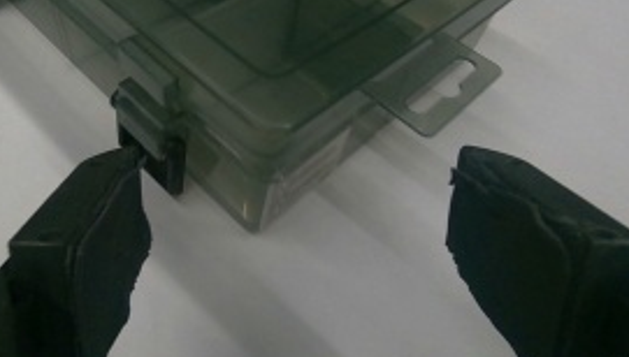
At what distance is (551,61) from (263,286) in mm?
163

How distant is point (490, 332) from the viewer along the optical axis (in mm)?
150

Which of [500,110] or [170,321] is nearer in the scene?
[170,321]

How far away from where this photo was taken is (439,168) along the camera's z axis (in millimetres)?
181

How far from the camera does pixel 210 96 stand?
4.52 inches

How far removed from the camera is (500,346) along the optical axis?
0.148 metres

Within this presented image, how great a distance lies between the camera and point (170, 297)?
0.448 ft

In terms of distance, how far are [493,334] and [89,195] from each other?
12.0 centimetres

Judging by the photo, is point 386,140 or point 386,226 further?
point 386,140

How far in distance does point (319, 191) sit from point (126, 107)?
2.61 inches

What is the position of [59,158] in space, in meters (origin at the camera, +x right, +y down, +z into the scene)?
(-0.082, -0.006, 0.153)

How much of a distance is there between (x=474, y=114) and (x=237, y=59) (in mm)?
112

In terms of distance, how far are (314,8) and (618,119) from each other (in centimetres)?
13.3

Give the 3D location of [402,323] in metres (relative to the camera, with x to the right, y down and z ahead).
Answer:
(0.024, 0.040, 0.146)

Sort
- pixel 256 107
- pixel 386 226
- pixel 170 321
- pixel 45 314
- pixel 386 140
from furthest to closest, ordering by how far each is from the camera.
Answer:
1. pixel 386 140
2. pixel 386 226
3. pixel 170 321
4. pixel 256 107
5. pixel 45 314

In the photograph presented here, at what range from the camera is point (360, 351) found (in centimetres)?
13.9

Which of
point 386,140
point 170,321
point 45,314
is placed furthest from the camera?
point 386,140

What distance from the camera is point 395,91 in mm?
140

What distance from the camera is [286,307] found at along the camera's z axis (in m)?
0.142

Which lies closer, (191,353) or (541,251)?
(541,251)

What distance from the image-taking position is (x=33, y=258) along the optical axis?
0.062 meters

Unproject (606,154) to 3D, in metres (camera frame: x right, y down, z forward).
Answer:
(0.107, -0.009, 0.199)

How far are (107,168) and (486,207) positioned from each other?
6.5 cm
